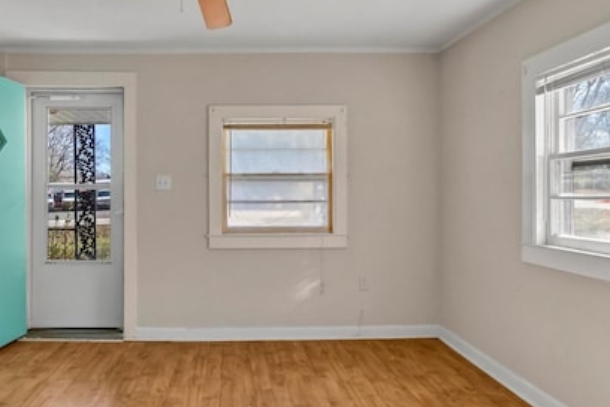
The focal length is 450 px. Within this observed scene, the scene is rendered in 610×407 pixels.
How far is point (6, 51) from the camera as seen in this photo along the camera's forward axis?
337 cm

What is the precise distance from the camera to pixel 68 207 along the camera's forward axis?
3.62m

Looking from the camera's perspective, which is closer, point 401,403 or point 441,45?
point 401,403

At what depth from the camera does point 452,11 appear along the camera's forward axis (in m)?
3.15

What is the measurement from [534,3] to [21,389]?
151 inches

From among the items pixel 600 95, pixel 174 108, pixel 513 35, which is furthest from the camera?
pixel 174 108

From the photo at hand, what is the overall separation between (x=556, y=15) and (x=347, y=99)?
1.54 meters

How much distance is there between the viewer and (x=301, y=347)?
3.56m

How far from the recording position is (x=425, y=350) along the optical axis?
3.62 meters

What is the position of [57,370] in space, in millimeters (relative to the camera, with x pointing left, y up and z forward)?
(1701, -1148, 2861)

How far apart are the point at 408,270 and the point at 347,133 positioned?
1.25 metres

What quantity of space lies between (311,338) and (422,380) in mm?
991

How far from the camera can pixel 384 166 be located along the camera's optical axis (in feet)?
12.8

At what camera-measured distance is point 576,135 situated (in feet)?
8.77

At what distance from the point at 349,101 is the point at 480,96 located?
97 cm

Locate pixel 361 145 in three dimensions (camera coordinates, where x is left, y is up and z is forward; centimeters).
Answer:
(-44, 48, 384)

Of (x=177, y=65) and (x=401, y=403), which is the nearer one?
(x=401, y=403)

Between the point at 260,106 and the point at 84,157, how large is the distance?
1.58 metres

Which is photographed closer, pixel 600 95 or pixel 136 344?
pixel 600 95

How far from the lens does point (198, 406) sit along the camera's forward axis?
2.50m

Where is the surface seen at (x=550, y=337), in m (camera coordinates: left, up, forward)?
(-1.32, -0.73, 2.70)

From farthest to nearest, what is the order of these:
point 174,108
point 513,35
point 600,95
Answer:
point 174,108
point 513,35
point 600,95

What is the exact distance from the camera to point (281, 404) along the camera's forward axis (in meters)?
2.59
